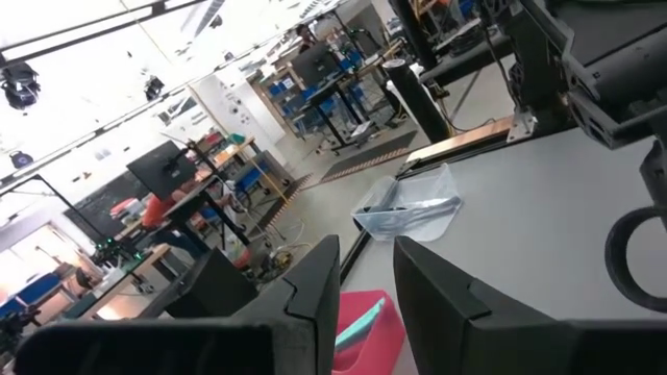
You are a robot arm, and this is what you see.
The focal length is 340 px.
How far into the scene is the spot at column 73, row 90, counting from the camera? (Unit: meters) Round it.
Somewhere near 4.16 meters.
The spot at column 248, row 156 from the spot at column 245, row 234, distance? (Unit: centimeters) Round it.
Around 177 centimeters.
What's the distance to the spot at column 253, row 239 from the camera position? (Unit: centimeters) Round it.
I'd estimate 399 centimeters.
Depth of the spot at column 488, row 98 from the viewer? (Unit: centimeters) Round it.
The depth is 344 centimeters.
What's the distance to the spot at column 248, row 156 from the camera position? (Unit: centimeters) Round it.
The spot at column 248, row 156 sits about 547 centimeters away.
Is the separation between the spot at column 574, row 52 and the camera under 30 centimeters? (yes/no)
Yes.
